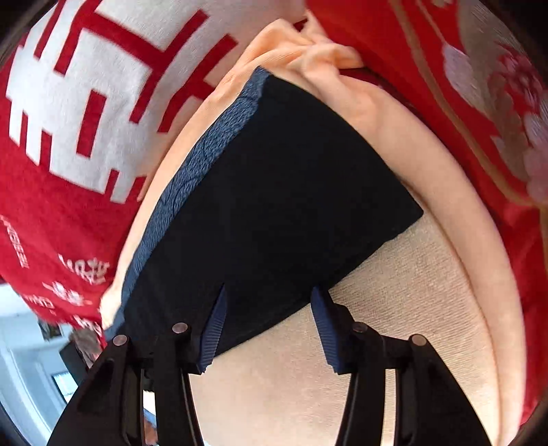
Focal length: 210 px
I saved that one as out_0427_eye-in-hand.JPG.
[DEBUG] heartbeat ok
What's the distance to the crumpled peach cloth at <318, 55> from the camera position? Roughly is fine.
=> 10 cm
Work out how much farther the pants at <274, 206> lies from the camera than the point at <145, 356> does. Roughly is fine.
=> 7 cm
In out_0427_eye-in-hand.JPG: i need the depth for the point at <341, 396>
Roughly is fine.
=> 11 cm
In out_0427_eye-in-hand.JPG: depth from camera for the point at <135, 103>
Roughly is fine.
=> 14 cm
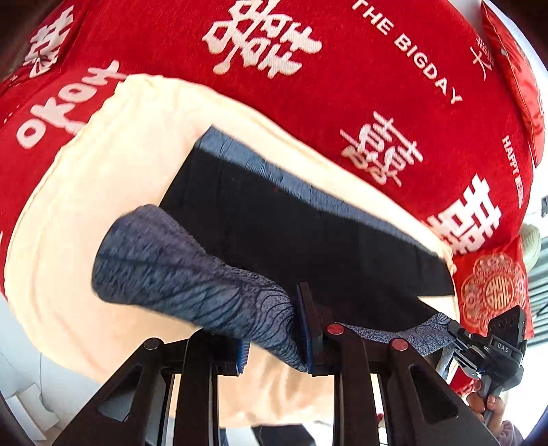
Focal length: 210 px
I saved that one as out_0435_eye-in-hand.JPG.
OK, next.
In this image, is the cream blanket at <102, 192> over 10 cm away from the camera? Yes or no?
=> yes
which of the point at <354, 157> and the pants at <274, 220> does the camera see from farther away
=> the point at <354, 157>
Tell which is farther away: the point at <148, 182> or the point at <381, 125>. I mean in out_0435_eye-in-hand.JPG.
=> the point at <381, 125>
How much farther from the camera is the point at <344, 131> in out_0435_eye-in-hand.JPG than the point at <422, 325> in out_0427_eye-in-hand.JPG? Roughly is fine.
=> 28 cm
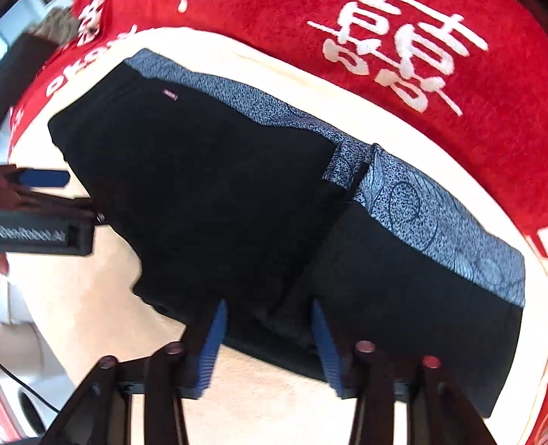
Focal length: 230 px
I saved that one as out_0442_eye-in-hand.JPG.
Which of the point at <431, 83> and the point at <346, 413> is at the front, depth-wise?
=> the point at <346, 413>
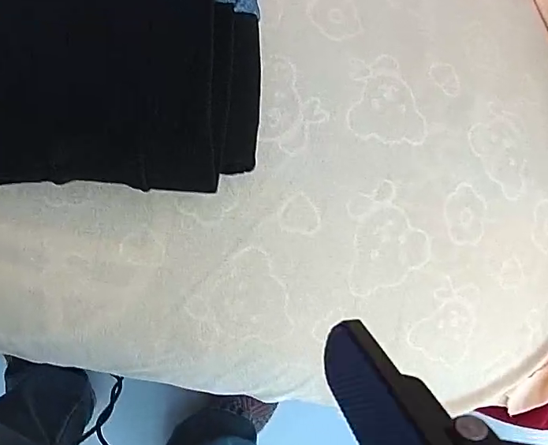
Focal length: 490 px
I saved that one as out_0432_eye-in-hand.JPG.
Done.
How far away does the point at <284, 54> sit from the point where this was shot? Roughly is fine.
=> 37 cm
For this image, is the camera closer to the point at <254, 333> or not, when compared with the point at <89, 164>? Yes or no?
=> no
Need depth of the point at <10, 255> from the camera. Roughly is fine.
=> 33 cm
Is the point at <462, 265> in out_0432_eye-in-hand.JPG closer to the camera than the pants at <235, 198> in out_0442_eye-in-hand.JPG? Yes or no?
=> no
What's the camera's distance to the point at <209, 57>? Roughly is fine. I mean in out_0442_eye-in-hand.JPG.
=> 29 cm
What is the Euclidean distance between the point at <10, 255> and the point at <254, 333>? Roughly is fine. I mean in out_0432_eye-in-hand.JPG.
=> 20 cm
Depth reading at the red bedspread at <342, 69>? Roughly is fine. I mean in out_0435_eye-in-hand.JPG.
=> 28 cm
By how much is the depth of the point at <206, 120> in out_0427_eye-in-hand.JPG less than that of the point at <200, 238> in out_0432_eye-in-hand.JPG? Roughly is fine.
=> 17 cm
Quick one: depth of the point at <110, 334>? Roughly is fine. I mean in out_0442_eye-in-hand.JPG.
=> 15 cm
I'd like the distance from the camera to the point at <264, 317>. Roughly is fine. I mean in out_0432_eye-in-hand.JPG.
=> 37 cm
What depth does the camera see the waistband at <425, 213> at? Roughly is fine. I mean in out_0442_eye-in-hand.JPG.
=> 16 cm
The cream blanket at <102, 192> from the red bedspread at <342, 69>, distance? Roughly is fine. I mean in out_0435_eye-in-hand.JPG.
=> 43 cm
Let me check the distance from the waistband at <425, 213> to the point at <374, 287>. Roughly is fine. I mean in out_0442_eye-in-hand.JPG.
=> 7 cm
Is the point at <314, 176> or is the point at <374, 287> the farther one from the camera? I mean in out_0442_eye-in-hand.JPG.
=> the point at <314, 176>
